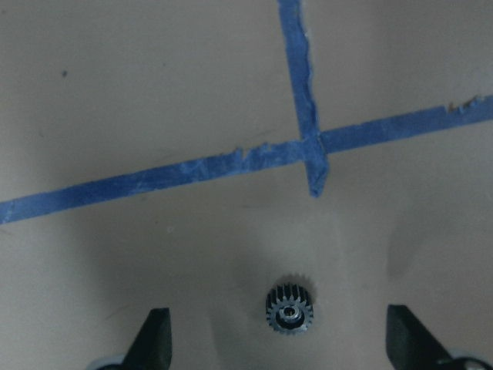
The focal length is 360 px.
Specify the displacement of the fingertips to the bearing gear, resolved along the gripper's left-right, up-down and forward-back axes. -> right 0.6 cm, up 0.3 cm, forward 0.4 cm
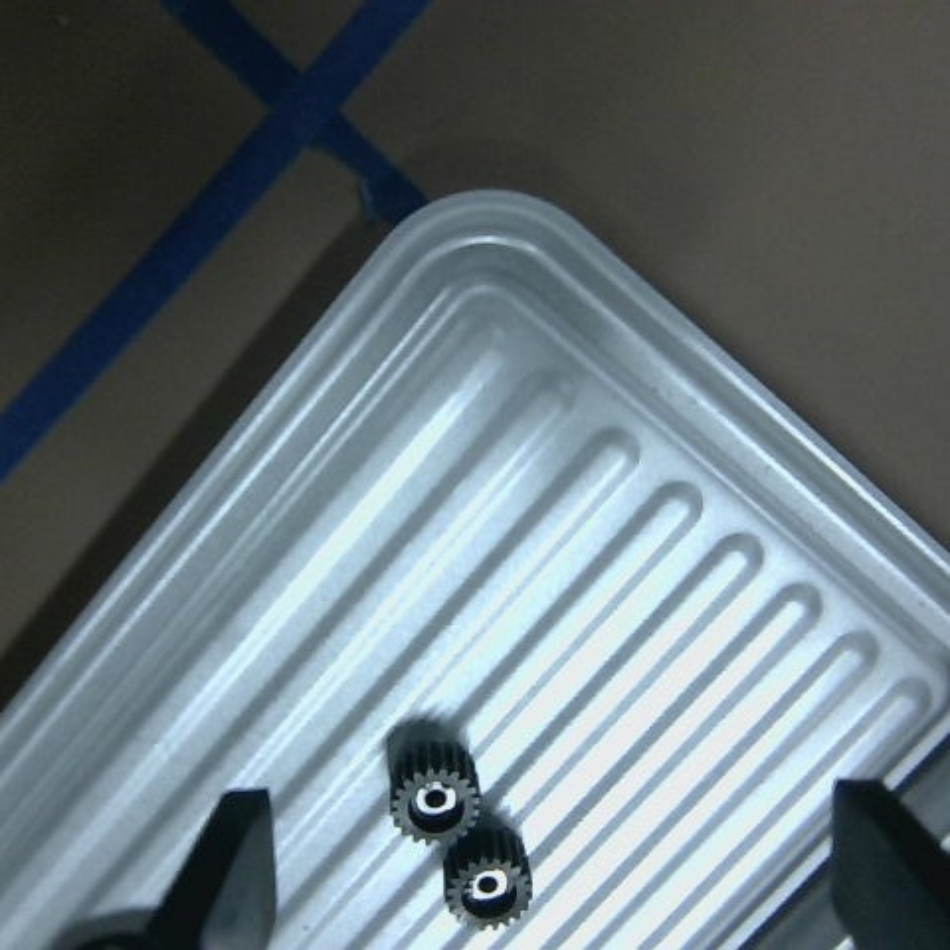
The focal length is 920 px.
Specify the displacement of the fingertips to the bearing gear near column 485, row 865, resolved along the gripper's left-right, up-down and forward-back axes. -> left 1.0 cm, down 4.4 cm, forward 5.8 cm
